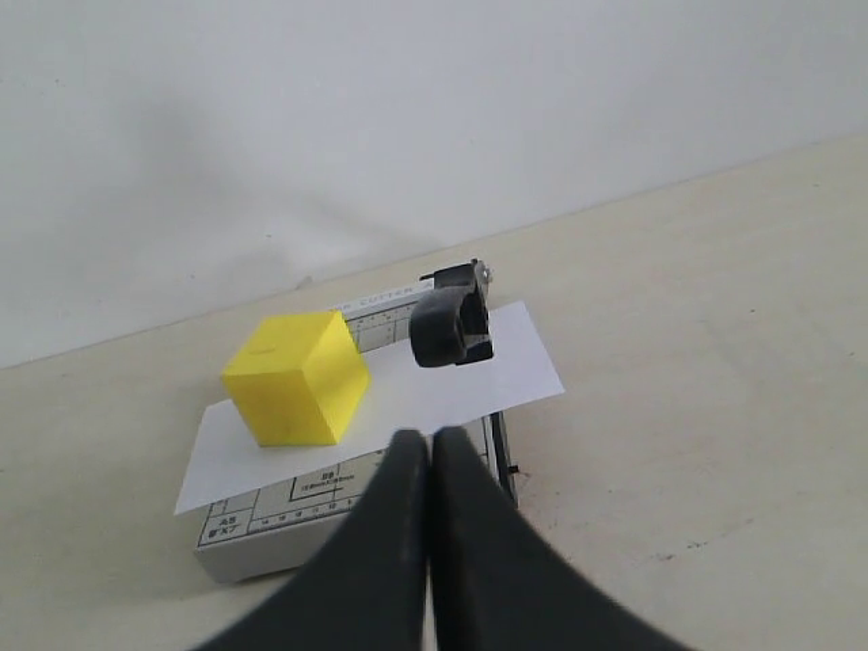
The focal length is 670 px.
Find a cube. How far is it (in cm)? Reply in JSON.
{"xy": [296, 380], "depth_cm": 39.7}
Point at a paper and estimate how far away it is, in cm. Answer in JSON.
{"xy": [411, 396], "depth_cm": 43.8}
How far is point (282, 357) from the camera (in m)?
0.409
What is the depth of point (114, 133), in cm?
62.4
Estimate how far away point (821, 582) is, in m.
0.295
